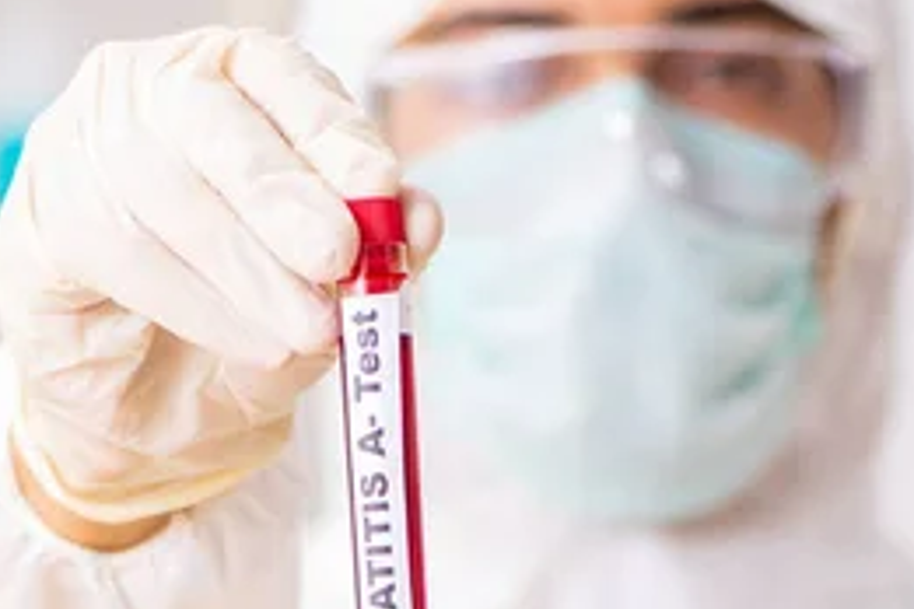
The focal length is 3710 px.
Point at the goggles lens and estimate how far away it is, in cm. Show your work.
Position in the image: (670, 75)
Edge pixels: (376, 71), (859, 110)
Span in the image = sqrt((859 - 376)**2 + (110 - 71)**2) = 485 px
Real span ~ 14.9 cm
Distance from the camera = focal length * real span / span in the image = 3710 * 14.9 / 485 = 114.0 cm
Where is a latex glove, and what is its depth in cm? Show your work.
Position in the image: (176, 264)
Edge pixels: (92, 519), (257, 33)
Span in the image = sqrt((257 - 92)**2 + (519 - 33)**2) = 513 px
Real span ~ 12.1 cm
Distance from the camera = focal length * real span / span in the image = 3710 * 12.1 / 513 = 87.5 cm
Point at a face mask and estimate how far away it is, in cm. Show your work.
Position in the image: (621, 302)
Edge pixels: (579, 96), (667, 519)
Span in the image = sqrt((667 - 579)**2 + (519 - 96)**2) = 432 px
Real span ~ 13.2 cm
Distance from the camera = focal length * real span / span in the image = 3710 * 13.2 / 432 = 113.4 cm
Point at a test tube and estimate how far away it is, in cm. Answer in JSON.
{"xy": [390, 551], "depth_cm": 83.4}
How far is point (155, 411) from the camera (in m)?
0.910
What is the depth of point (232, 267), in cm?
85.5
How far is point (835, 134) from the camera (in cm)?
118.0
